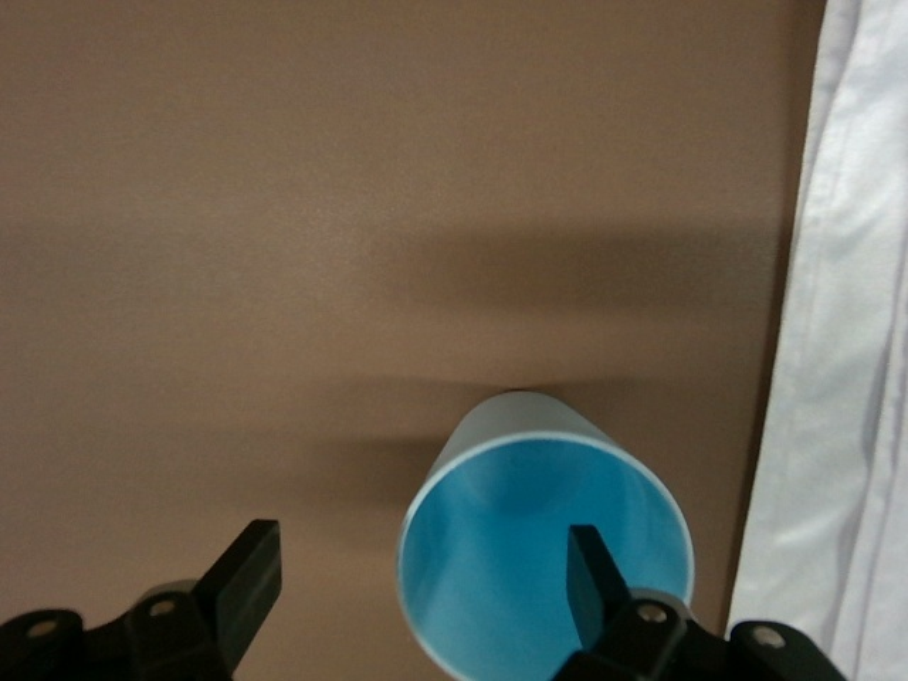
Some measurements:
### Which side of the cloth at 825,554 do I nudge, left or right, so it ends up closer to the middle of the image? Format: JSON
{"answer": "right"}

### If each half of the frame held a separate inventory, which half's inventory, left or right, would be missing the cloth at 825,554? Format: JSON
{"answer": "left"}

